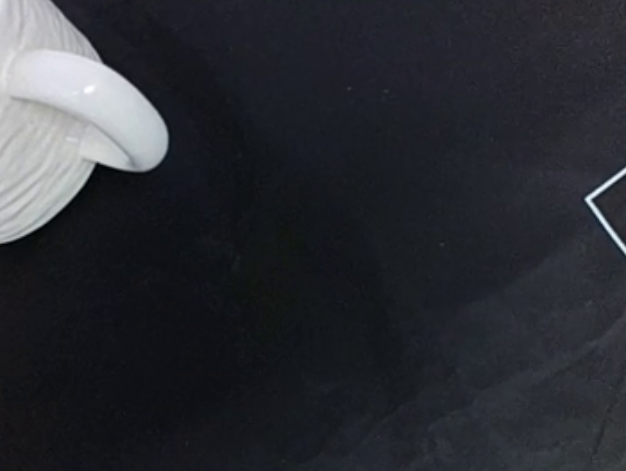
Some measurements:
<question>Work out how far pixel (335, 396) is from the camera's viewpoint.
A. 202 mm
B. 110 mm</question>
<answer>A</answer>
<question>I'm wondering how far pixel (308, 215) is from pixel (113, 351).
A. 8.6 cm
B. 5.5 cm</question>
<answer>A</answer>
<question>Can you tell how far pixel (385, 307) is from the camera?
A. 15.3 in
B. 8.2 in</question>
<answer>B</answer>
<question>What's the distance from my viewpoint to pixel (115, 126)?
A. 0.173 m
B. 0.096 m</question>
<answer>A</answer>
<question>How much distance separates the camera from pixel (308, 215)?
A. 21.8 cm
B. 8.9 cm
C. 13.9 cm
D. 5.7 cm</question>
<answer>A</answer>
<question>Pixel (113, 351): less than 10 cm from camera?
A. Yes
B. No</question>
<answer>B</answer>
